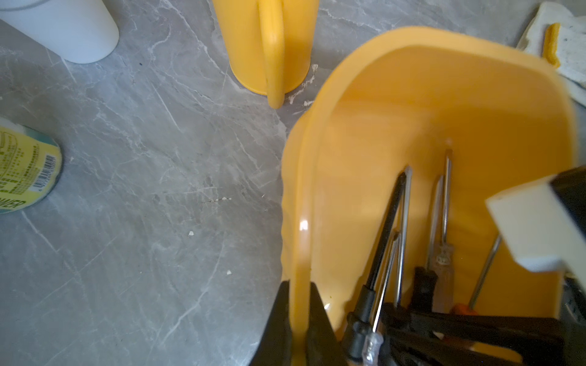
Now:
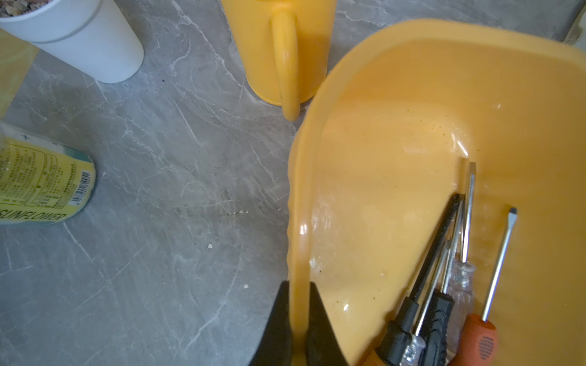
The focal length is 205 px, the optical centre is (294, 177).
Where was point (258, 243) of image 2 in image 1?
[241, 230]
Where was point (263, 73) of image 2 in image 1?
[248, 59]
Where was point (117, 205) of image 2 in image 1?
[87, 192]
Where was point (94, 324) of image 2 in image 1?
[59, 320]
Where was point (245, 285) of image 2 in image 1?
[228, 272]
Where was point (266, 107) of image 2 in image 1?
[250, 96]
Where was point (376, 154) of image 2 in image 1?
[356, 139]
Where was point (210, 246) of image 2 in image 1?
[191, 233]
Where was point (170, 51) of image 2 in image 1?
[148, 34]
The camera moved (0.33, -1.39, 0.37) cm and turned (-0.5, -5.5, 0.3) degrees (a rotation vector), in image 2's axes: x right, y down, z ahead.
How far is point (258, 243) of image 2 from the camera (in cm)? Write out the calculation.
Same point in image 1: (241, 230)
Lens distortion: small
Without the rotation = (241, 230) rotated by (0.5, 5.5, -0.3) degrees = (262, 227)
Parallax in y = 227 - 243 = -16 px
Pixels from centre = 227 - 177 = 50 px
Depth = (focal length * move down - pixels from centre * move ahead) / parallax = (205 * (-1.39) - 50 * 0.37) / (-16) = (-284.95 - 18.5) / (-16) = -303.45 / (-16) = 19.0 cm
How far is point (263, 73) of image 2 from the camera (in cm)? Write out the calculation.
Same point in image 1: (248, 59)
Lens distortion: small, but non-square pixels can throw off triangulation
Estimated depth: about 18.1 cm
